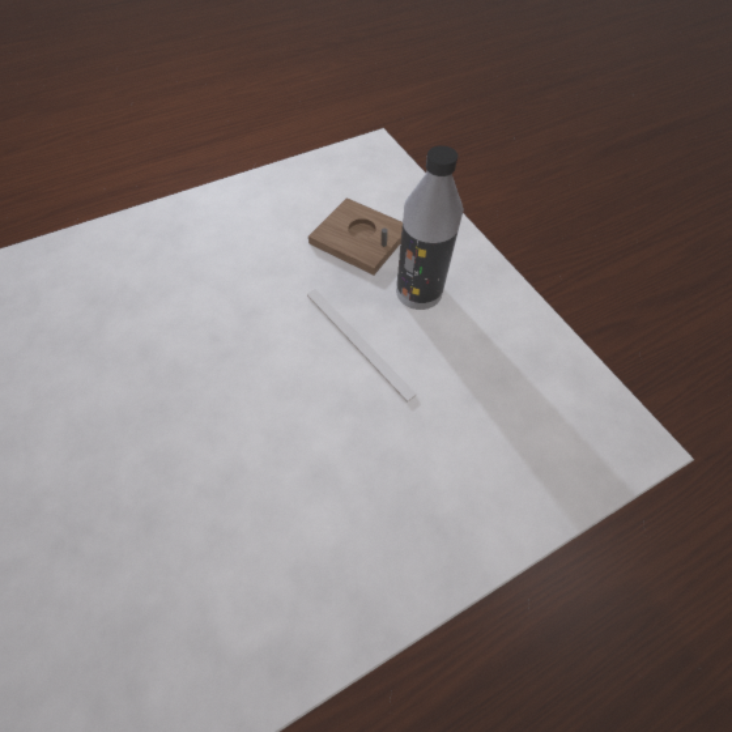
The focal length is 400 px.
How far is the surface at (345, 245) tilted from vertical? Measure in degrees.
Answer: 89 deg
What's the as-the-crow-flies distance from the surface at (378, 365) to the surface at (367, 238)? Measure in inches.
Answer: 8.4 inches
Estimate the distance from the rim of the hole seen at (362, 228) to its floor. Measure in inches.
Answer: 0.4 inches
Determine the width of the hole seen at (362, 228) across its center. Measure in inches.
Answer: 1.7 inches
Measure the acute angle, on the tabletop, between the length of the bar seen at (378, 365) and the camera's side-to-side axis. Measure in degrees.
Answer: 51 deg
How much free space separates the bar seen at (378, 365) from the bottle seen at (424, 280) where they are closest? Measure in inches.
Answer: 3.2 inches
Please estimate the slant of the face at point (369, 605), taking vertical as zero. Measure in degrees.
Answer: 90 deg
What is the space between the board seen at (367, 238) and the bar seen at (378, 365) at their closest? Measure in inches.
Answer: 2.7 inches
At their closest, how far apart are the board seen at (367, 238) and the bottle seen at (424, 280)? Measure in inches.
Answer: 1.4 inches
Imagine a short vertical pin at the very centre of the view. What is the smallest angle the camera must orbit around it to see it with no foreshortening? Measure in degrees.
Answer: 61 deg
